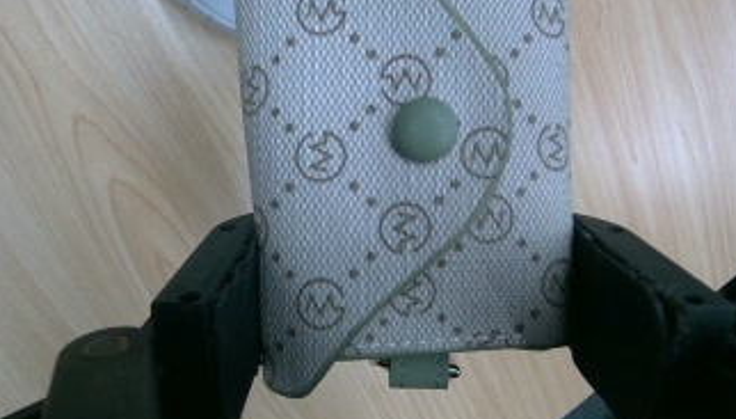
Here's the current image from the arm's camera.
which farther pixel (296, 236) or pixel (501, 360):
Pixel (501, 360)
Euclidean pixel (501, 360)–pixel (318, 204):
263 mm
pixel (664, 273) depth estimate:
70 mm
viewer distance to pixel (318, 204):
76 mm
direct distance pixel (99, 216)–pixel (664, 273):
210 mm
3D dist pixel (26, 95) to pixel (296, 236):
177 mm
